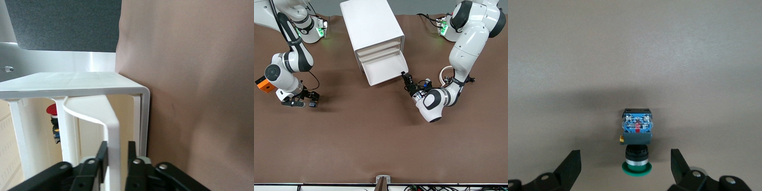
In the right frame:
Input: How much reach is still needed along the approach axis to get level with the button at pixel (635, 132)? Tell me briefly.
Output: The button at pixel (635, 132) is 1.8 cm ahead.
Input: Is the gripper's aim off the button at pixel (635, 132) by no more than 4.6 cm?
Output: yes
